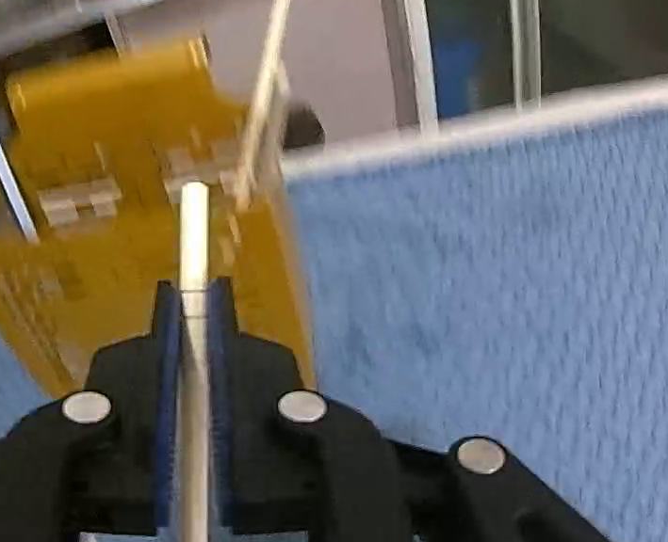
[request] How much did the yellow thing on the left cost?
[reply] I can't tell from the photo.
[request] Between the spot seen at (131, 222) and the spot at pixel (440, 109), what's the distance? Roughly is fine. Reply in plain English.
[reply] Straight-line distance, the spot seen at (131, 222) to the spot at pixel (440, 109): 1247 mm.
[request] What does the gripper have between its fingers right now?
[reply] It is holding a thin, pale stick-like object upright between its fingers.
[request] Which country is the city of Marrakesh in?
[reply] Marrakesh is in Morocco.
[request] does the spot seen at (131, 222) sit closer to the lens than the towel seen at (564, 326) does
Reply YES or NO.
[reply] YES
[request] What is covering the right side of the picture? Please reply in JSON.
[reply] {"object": "textured blue cloth-like surface"}
